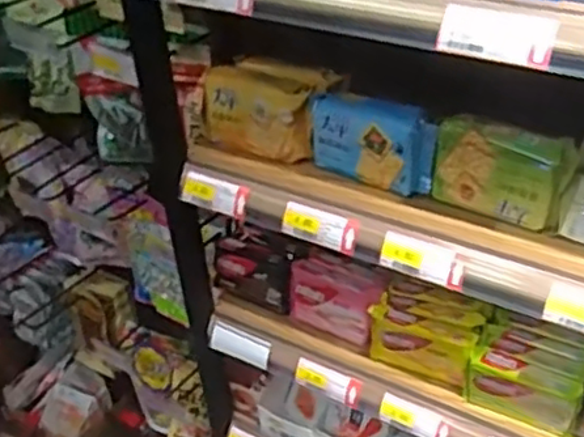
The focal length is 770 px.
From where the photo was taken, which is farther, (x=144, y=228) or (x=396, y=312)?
(x=144, y=228)

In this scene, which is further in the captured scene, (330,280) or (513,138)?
(330,280)

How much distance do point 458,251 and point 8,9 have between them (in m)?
0.873

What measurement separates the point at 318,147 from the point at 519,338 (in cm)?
32.0

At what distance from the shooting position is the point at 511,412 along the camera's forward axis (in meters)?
0.866

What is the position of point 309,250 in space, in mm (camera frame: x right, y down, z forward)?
(24, 43, 1039)

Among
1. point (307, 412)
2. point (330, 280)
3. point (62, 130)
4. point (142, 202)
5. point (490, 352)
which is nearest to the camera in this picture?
point (490, 352)

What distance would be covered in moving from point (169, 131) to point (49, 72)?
0.459 m

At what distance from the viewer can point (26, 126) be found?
1.496 m

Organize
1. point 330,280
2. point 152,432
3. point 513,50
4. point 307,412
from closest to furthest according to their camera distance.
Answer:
point 513,50
point 330,280
point 307,412
point 152,432

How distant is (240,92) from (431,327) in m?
0.357

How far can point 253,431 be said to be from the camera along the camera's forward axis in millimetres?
1173

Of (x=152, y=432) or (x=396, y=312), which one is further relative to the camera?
(x=152, y=432)

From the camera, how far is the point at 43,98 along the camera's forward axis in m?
1.302

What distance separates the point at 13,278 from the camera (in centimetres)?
162.8

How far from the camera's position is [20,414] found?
1.767 meters

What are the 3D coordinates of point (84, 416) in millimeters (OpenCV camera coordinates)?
(-459, 440, 1708)

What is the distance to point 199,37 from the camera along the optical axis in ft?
3.547

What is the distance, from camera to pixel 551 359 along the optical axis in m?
0.846

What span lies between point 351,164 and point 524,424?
14.07 inches

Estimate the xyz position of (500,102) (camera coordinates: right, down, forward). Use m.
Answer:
(0.245, -0.136, 0.902)

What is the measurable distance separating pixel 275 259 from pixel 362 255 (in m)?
0.224

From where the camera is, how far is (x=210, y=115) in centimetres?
96.4
